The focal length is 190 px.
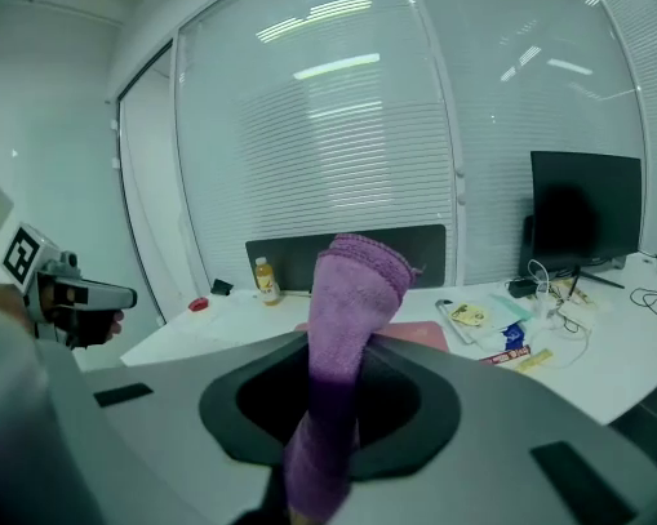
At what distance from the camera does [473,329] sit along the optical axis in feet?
1.31

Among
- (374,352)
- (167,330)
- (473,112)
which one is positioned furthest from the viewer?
(167,330)

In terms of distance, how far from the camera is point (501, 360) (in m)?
0.33

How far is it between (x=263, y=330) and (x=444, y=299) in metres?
0.61

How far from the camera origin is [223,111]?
66.3 cm

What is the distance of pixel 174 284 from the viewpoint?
135.4 centimetres

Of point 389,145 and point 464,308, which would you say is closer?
point 464,308

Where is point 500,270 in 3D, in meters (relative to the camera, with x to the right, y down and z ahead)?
(0.644, 0.045, 0.594)

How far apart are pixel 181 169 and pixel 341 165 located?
0.86m

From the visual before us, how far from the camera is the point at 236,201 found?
796 millimetres

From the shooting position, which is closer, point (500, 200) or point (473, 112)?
point (473, 112)

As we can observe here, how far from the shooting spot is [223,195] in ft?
2.64

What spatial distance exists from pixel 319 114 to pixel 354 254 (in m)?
0.71

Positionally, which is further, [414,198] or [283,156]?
[283,156]

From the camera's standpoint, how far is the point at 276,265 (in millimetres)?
814

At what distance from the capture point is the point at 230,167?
747 mm

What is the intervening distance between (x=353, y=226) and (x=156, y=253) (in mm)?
1560

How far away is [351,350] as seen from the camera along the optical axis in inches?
3.64

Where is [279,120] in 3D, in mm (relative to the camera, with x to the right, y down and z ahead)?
(-194, -538, 626)

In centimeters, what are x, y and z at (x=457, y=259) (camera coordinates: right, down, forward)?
(46.6, -0.1, 62.9)

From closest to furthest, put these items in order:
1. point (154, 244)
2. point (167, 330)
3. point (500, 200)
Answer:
point (500, 200) < point (167, 330) < point (154, 244)

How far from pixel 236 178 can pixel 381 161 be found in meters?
0.60

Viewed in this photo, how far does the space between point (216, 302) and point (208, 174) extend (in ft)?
1.98
